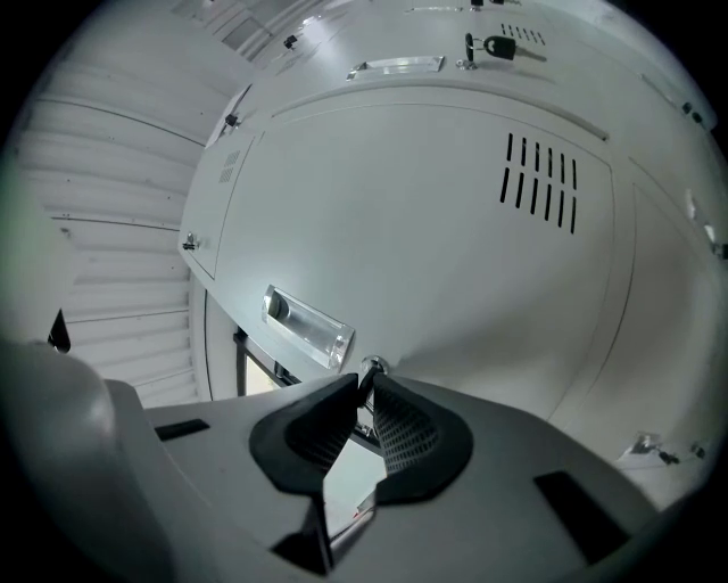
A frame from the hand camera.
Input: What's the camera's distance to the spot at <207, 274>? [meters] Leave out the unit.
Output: 0.256
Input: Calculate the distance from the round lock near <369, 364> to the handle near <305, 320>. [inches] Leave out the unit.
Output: 2.8
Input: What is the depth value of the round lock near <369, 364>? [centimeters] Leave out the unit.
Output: 12.6
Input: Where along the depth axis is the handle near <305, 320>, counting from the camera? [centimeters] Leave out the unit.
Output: 15.1
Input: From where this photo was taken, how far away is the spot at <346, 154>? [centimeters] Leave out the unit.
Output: 12.9
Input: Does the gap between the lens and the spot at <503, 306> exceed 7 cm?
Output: Yes.
